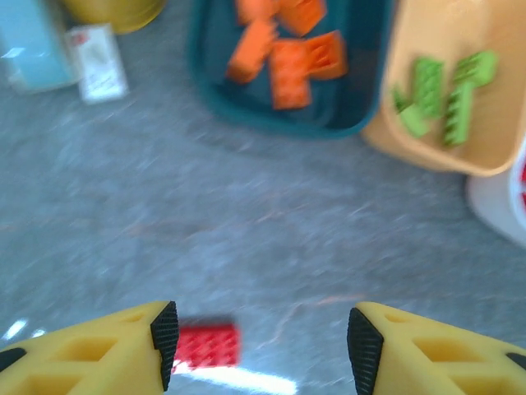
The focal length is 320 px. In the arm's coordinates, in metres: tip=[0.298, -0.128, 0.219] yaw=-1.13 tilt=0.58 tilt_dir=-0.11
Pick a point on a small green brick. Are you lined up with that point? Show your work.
Small green brick: at (413, 121)
Going straight down, the gripper lands at: (191, 244)
Gap right in the picture: about 0.210 m
Gap up in the picture: about 0.115 m
Picture right, in the arm's axes = (cos(yaw), sin(yaw)) = (cos(-1.13), sin(-1.13)) = (0.427, -0.904)
Picture up, in the arm's axes = (-sin(yaw), cos(yaw)) = (0.904, 0.427)
Move = gap right * picture right + gap up * picture up = 0.210 * (0.427, -0.904) + 0.115 * (0.904, 0.427) = (0.194, -0.141) m
New position = tip + move = (0.298, -0.128) + (0.194, -0.141) = (0.492, -0.269) m
Distance to move = sqrt(0.194^2 + (-0.141)^2) = 0.240 m
Lined up (within 0.02 m)? 0.240 >= 0.02, so no
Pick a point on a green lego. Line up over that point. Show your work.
Green lego: at (461, 99)
Going straight down, the gripper lands at: (191, 244)
Gap right in the picture: about 0.277 m
Gap up in the picture: about 0.145 m
Picture right, in the arm's axes = (cos(yaw), sin(yaw)) = (cos(-1.13), sin(-1.13)) = (0.427, -0.904)
Picture up, in the arm's axes = (-sin(yaw), cos(yaw)) = (0.904, 0.427)
Move = gap right * picture right + gap up * picture up = 0.277 * (0.427, -0.904) + 0.145 * (0.904, 0.427) = (0.249, -0.188) m
New position = tip + move = (0.298, -0.128) + (0.249, -0.188) = (0.547, -0.316) m
Distance to move = sqrt(0.249^2 + (-0.188)^2) = 0.312 m
Lined up before moving (within 0.02 m)? 0.312 >= 0.02, so no
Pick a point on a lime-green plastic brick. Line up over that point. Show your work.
Lime-green plastic brick: at (477, 69)
Going straight down, the gripper lands at: (191, 244)
Gap right in the picture: about 0.297 m
Gap up in the picture: about 0.177 m
Picture right, in the arm's axes = (cos(yaw), sin(yaw)) = (cos(-1.13), sin(-1.13)) = (0.427, -0.904)
Picture up, in the arm's axes = (-sin(yaw), cos(yaw)) = (0.904, 0.427)
Move = gap right * picture right + gap up * picture up = 0.297 * (0.427, -0.904) + 0.177 * (0.904, 0.427) = (0.287, -0.193) m
New position = tip + move = (0.298, -0.128) + (0.287, -0.193) = (0.585, -0.321) m
Distance to move = sqrt(0.287^2 + (-0.193)^2) = 0.346 m
Lined up before moving (within 0.02 m)? 0.346 >= 0.02, so no
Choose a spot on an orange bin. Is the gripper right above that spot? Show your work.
Orange bin: at (448, 30)
Going straight down, the gripper lands at: (191, 244)
Gap right in the picture: about 0.289 m
Gap up in the picture: about 0.233 m
Picture right, in the arm's axes = (cos(yaw), sin(yaw)) = (cos(-1.13), sin(-1.13)) = (0.427, -0.904)
Picture up, in the arm's axes = (-sin(yaw), cos(yaw)) = (0.904, 0.427)
Move = gap right * picture right + gap up * picture up = 0.289 * (0.427, -0.904) + 0.233 * (0.904, 0.427) = (0.334, -0.162) m
New position = tip + move = (0.298, -0.128) + (0.334, -0.162) = (0.632, -0.290) m
Distance to move = sqrt(0.334^2 + (-0.162)^2) = 0.371 m
Lined up (within 0.02 m)? 0.371 >= 0.02, so no
